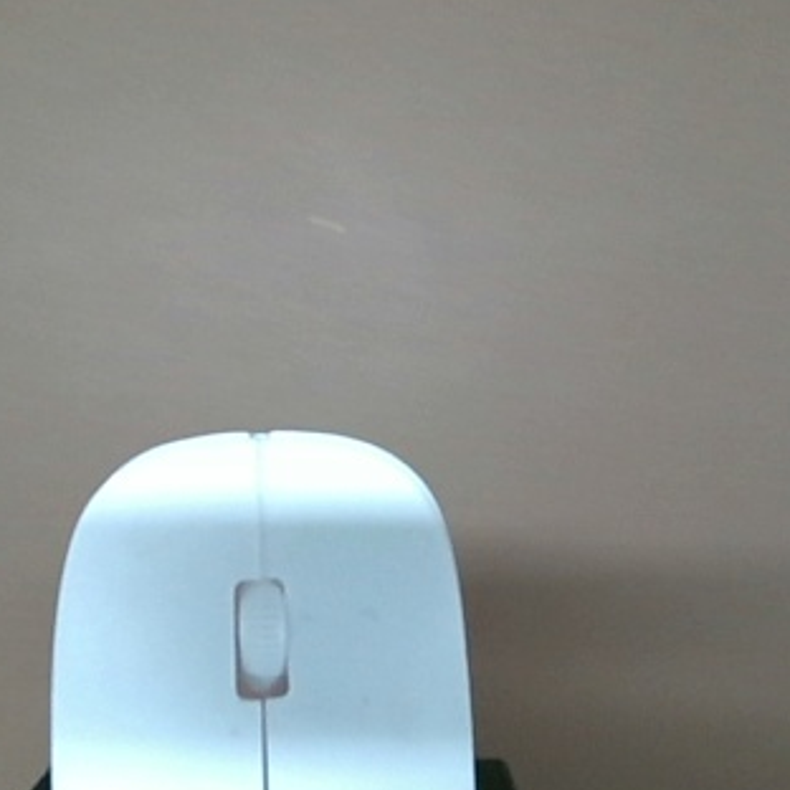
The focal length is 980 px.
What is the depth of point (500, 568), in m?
0.347
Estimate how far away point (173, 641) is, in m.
0.134
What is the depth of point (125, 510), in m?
0.136
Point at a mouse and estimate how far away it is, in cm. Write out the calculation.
Pixel: (262, 700)
Opposite edges: (54, 730), (469, 730)
Apparent size = 469 − 54 = 415 px
Actual size ≈ 5.7 cm
Distance from the camera = focal length × actual size / apparent size = 980 × 5.7 / 415 = 13.5 cm
